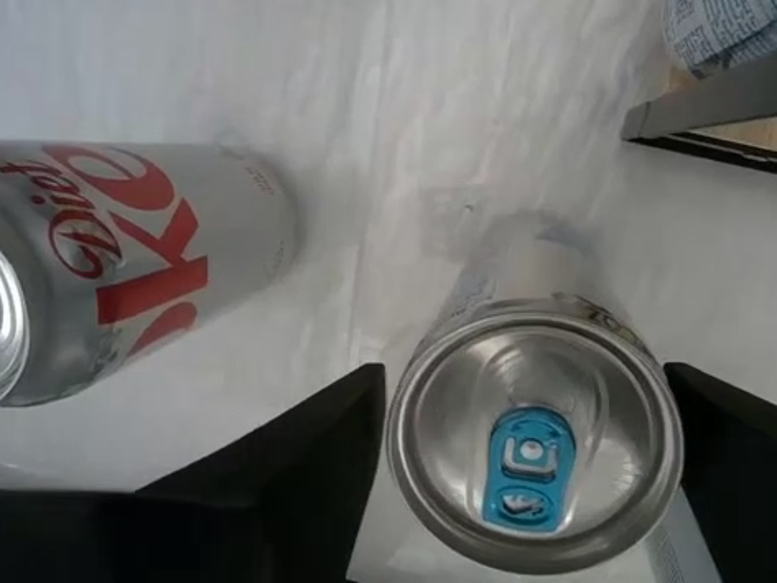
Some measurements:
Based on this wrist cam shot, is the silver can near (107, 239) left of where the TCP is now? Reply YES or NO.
YES

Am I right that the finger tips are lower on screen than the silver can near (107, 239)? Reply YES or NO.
YES

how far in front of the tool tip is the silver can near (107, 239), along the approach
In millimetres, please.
About 23 mm

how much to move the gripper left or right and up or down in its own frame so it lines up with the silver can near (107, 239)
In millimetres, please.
95 mm left, then 25 mm up

